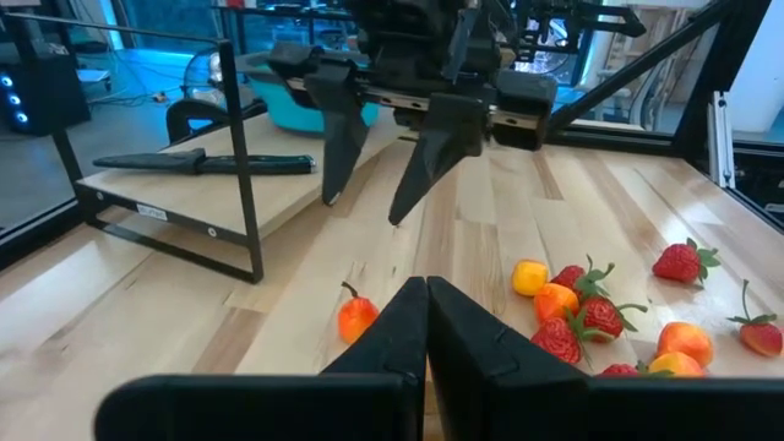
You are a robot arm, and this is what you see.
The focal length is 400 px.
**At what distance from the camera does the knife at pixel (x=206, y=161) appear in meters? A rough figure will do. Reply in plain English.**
0.39 meters or so.

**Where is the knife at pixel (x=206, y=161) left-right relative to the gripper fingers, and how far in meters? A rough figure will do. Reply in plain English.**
Around 0.19 meters left.

